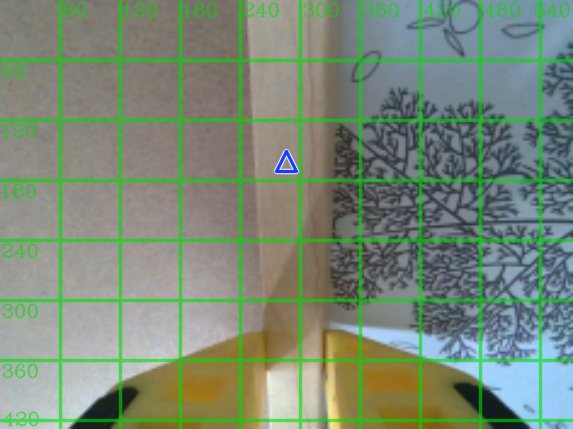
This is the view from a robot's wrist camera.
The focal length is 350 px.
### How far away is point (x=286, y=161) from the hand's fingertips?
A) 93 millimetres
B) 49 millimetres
B)

